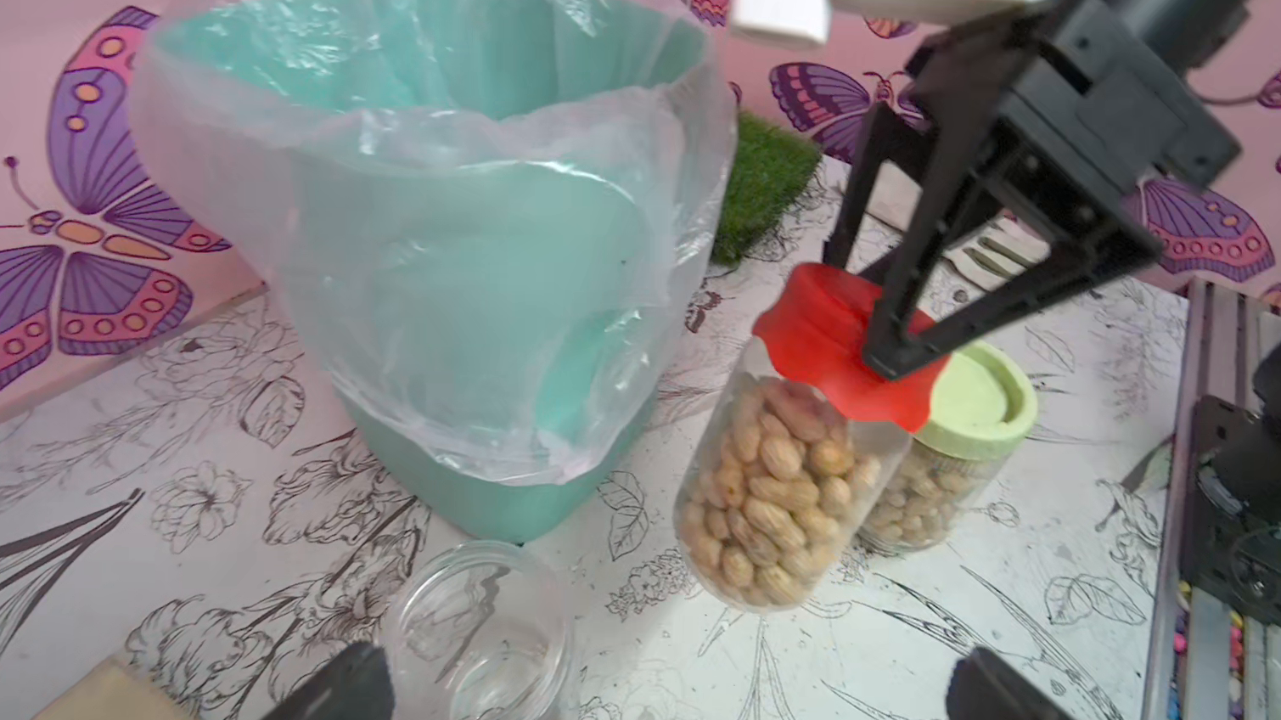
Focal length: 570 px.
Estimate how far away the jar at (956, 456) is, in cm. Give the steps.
Physical size ≈ 12.8 cm
Opposite edges: (908, 551), (1008, 357)
Size in the image = sqrt((1008 - 908)^2 + (551 - 357)^2) = 218 px
Distance = focal length * physical size / size in the image = 570 * 12.8 / 218 = 33.5 cm
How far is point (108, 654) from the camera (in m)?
0.32
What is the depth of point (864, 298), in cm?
21.4
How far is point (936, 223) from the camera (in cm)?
16.3
